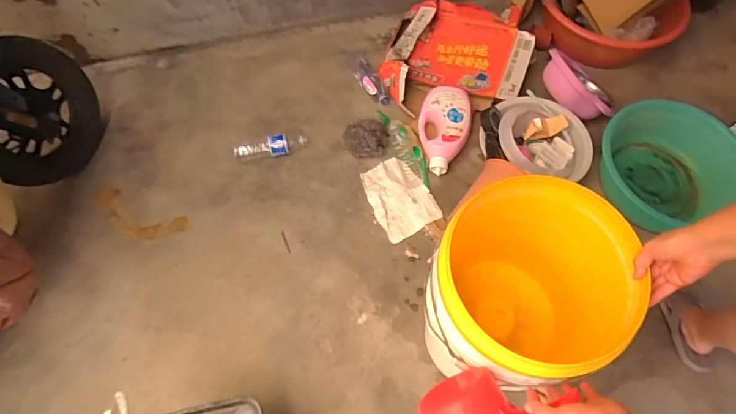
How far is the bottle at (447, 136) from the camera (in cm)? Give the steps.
Edge pixels: (455, 87), (432, 173)
Physical span ≈ 28.5 cm
Span in pixels = sqrt((455 - 432)^2 + (173 - 87)^2) = 89 px
Focal length ≈ 420 px
Distance = focal length * physical span / span in pixels = 420 * 28.5 / 89 = 134.5 cm
